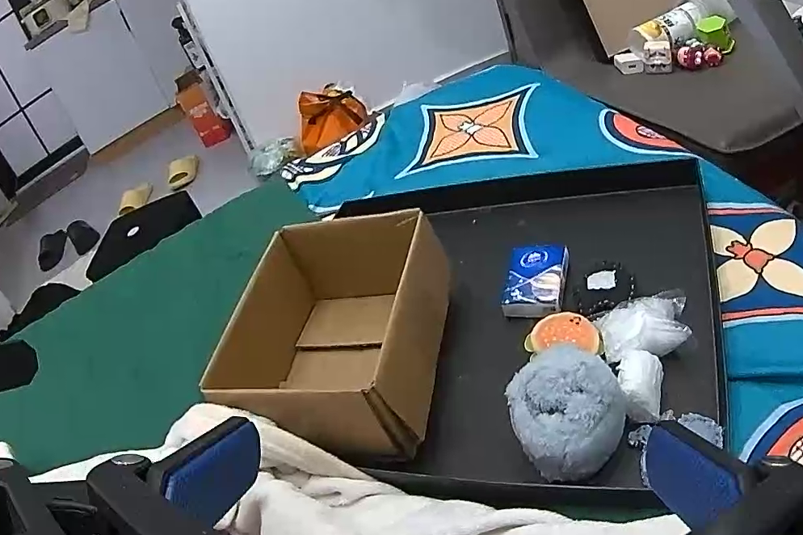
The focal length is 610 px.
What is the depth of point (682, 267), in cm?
49.3
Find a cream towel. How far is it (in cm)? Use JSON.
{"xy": [402, 521], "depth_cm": 35.6}
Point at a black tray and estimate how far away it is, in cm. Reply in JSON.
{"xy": [677, 214], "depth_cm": 53.7}
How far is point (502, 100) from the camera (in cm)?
80.7
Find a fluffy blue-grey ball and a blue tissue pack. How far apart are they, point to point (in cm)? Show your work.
Fluffy blue-grey ball: at (564, 412), depth ≈ 37.0 cm
Blue tissue pack: at (536, 279), depth ≈ 51.1 cm
Gap across the image ≈ 8.3 cm
Depth gap = 51.1 − 37.0 = 14.1 cm
Straight-line distance = √(gap across the image² + depth gap²) = √(8.3² + 14.1²) = 16.4 cm
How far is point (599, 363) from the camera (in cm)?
37.9
